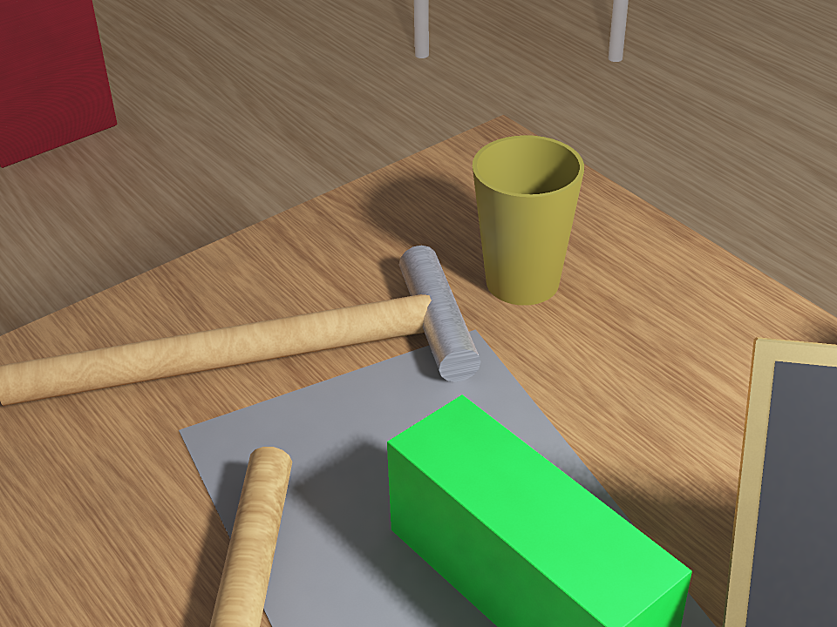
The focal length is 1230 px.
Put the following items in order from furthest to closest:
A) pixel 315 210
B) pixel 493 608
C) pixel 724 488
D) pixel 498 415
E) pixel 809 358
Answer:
pixel 315 210 → pixel 498 415 → pixel 724 488 → pixel 493 608 → pixel 809 358

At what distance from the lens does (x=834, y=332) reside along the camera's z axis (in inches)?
31.61

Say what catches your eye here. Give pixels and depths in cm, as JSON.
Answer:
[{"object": "cup", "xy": [526, 220], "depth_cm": 77.4}]

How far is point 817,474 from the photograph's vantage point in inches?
21.22

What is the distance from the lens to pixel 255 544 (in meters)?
0.643

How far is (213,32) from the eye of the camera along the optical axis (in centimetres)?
251.7

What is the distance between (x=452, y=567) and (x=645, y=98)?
1.776 m

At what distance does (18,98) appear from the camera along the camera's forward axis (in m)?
2.091

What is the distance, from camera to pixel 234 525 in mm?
660

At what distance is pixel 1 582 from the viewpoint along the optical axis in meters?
0.660

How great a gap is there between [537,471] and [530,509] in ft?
0.084

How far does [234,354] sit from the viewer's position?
0.771 meters

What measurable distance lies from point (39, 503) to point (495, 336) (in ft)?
0.990

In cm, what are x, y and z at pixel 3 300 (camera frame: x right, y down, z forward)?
(-63.0, -1.9, 186.3)

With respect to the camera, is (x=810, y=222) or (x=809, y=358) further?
(x=810, y=222)

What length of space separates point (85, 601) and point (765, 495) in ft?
1.162

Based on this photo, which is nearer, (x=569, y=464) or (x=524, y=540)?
(x=524, y=540)

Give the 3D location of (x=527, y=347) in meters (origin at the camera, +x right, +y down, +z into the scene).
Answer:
(0.071, 0.022, 0.797)
